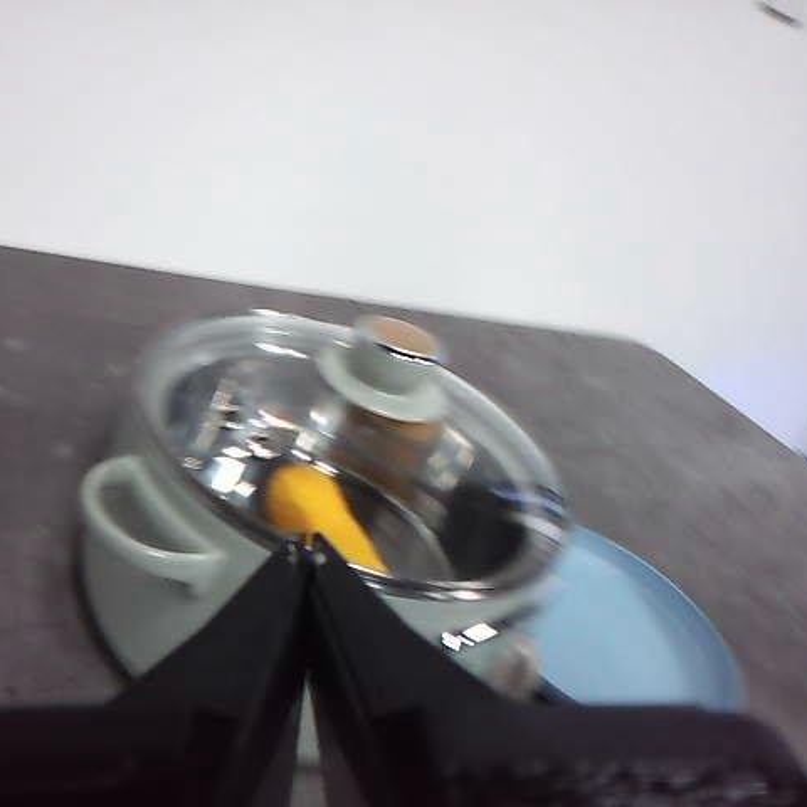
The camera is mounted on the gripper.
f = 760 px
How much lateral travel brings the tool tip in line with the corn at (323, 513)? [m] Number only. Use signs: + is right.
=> 0.010
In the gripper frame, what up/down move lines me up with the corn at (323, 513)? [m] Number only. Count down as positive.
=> 0.133
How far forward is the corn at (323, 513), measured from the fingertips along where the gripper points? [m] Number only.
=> 0.260
